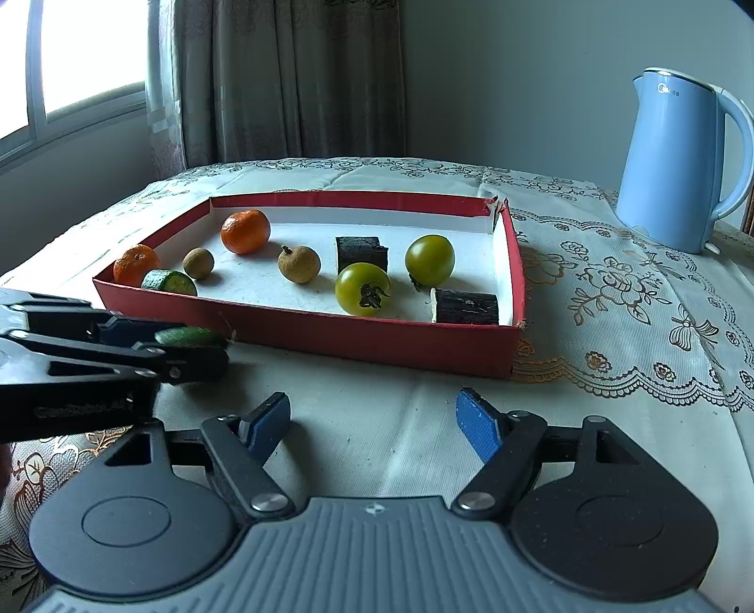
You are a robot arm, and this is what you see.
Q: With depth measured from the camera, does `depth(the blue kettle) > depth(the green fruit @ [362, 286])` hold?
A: yes
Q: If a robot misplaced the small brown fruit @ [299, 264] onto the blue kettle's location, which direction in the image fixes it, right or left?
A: left
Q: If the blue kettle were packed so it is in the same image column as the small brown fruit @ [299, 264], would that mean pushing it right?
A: no
